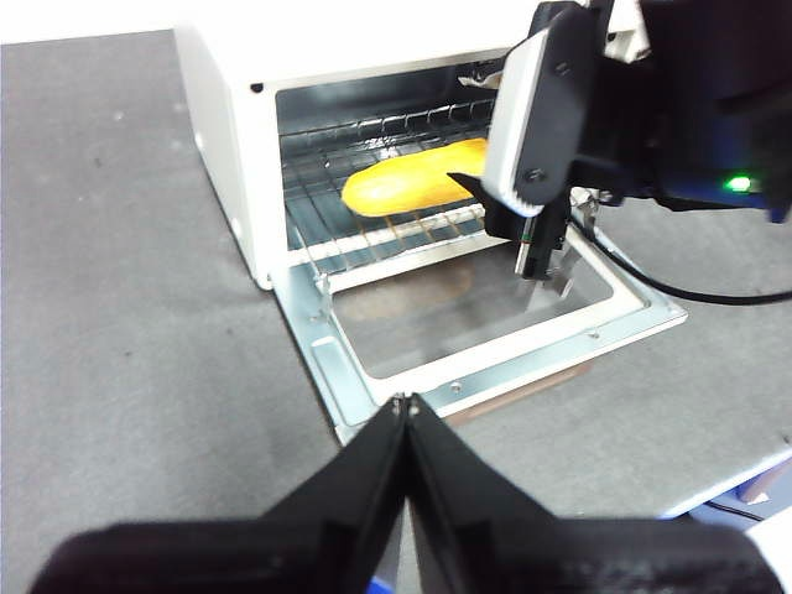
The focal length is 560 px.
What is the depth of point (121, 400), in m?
0.397
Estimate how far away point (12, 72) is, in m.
0.651
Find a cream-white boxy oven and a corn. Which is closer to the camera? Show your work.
Cream-white boxy oven: pixel (408, 302), depth ≈ 48.2 cm
Corn: pixel (411, 182), depth ≈ 42.0 cm
Comparison: 42.0 < 48.2
Closer to the camera: corn
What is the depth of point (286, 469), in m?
0.377
